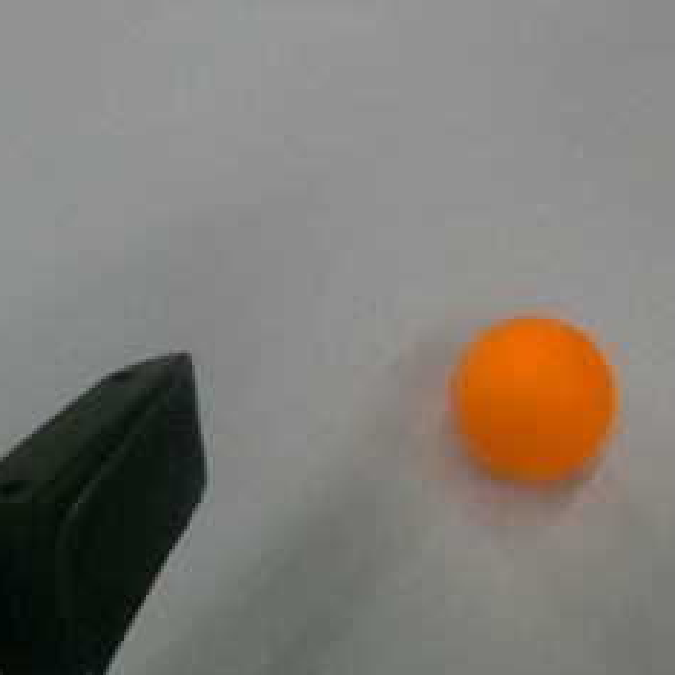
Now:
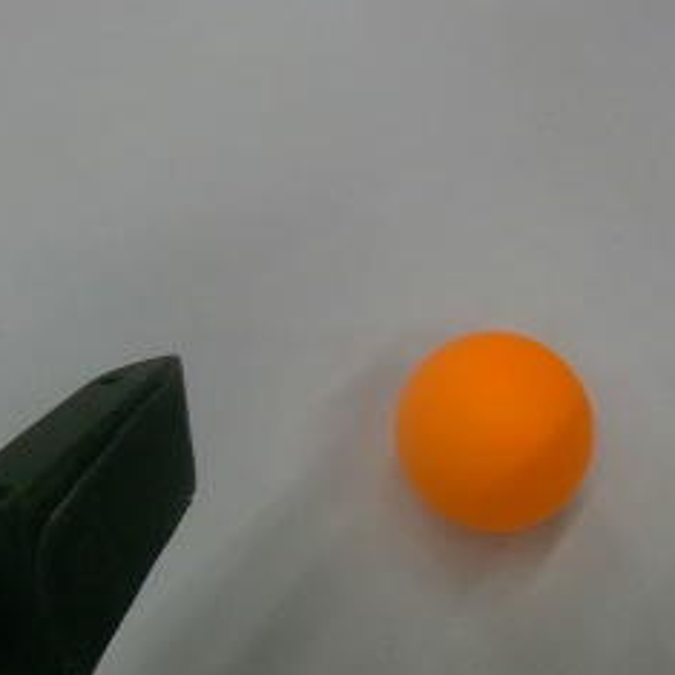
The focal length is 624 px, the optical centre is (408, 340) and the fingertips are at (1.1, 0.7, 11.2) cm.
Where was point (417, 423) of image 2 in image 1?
[466, 395]
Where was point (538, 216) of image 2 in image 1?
[565, 219]
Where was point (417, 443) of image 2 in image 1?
[467, 410]
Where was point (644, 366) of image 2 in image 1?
[656, 352]
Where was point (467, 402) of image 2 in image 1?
[511, 375]
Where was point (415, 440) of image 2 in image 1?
[464, 407]
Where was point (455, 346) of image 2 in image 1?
[501, 329]
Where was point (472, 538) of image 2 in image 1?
[506, 489]
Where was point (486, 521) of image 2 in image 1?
[521, 474]
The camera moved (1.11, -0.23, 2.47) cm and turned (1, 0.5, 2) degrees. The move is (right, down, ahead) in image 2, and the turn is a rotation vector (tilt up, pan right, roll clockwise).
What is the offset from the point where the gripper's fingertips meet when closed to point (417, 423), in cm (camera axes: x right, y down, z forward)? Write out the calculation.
In image 1: (466, 395)
Lens distortion: small
Without the rotation = (466, 395) rotated by (-1, -0.5, -2) degrees = (463, 404)
Disparity in x = 463 - 417 = 46 px
Pixels from centre = 463 - 408 = 55 px
Depth = (focal length * move right - pixels from centre * move ahead) / disparity = (624 * 1.11 - 55 * 2.47) / 46 = (692.64 - 135.85) / 46 = 556.79 / 46 = 12.1 cm
Right of the camera = (x - centre x) * depth / focal length = (417 - 408) * 12.1 / 624 = 0.2 cm
Down from the camera = (y - centre y) * depth / focal length = (423 - 340) * 12.1 / 624 = 1.6 cm
Offset = (right, down, depth) - fingertips = (0.2, 1.6, 12.1) - (1.1, 0.7, 11.2) = (-0.9, 0.9, 0.9) cm
Between the fingers? maybe
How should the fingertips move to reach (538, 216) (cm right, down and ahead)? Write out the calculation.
In image 1: (565, 219)
Lens distortion: small
Without the rotation = (565, 219) rotated by (-1, -0.5, -2) degrees = (555, 225)
Disparity in x = 555 - 538 = 17 px
Pixels from centre = 555 - 408 = 147 px
Depth = (focal length * move right - pixels from centre * move ahead) / disparity = (624 * 1.11 - 147 * 2.47) / 17 = (692.64 - 363.09) / 17 = 329.55 / 17 = 19.4 cm
Right of the camera = (x - centre x) * depth / focal length = (538 - 408) * 19.4 / 624 = 4.0 cm
Down from the camera = (y - centre y) * depth / focal length = (216 - 340) * 19.4 / 624 = -3.9 cm
Offset = (right, down, depth) - fingertips = (4.0, -3.9, 19.4) - (1.1, 0.7, 11.2) = (2.9, -4.6, 8.2) cm
Between the fingers? no
